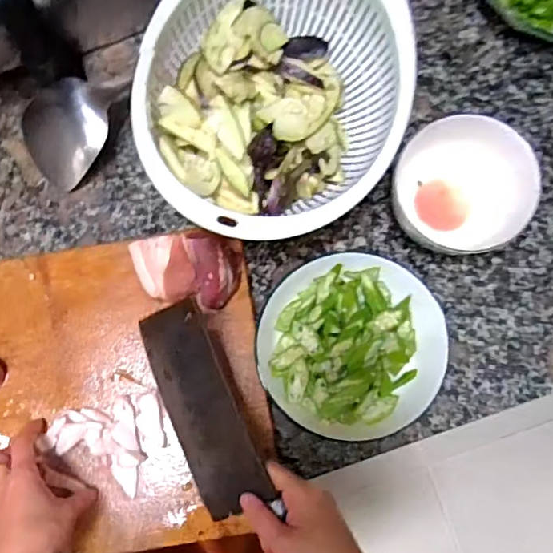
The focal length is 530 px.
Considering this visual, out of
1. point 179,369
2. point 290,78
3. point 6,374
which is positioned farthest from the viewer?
point 290,78

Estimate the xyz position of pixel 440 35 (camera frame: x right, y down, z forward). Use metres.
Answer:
(0.161, -0.240, 0.606)

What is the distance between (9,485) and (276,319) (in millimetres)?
278

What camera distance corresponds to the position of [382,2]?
49.7 centimetres

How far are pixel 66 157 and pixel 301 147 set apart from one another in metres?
0.24

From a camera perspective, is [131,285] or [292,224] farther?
[131,285]

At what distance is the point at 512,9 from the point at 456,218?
0.711ft

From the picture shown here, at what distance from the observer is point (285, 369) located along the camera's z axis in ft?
1.59

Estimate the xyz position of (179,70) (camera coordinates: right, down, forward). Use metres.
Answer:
(-0.096, -0.193, 0.527)

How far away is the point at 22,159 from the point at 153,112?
0.536ft

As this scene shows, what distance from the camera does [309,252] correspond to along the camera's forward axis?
548 mm

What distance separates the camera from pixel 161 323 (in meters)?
0.43

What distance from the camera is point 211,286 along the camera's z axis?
48.2 cm

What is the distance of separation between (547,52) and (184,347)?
0.48 m

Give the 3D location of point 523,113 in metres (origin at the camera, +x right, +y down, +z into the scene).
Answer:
(0.243, -0.158, 0.595)

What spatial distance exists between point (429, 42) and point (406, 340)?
0.31 m

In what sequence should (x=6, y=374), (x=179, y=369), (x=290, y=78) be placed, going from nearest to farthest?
(x=179, y=369), (x=6, y=374), (x=290, y=78)

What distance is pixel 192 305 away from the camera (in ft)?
1.35

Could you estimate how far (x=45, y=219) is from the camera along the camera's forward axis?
53.0 centimetres

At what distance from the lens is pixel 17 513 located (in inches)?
14.45

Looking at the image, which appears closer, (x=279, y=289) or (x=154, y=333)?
(x=154, y=333)

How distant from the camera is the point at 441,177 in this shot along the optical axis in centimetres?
56.1

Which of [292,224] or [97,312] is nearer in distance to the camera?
[292,224]
